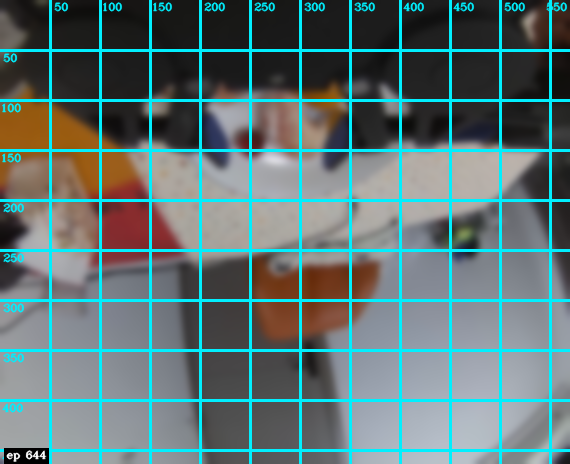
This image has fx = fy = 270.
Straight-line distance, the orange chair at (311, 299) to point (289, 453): 3.9 ft.
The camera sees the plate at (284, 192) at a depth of 0.9 ft.
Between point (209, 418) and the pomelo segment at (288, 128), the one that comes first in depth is the pomelo segment at (288, 128).
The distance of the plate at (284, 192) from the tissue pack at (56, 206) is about 0.8 ft.
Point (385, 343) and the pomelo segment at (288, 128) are 5.6 ft apart.
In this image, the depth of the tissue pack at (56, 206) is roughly 0.6 ft.
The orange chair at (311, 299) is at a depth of 2.9 ft.
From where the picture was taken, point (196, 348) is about 5.0 ft away.
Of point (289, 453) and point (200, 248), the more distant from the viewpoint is point (289, 453).
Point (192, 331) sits 5.2 ft from the camera.
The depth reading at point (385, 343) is 5.0 ft.
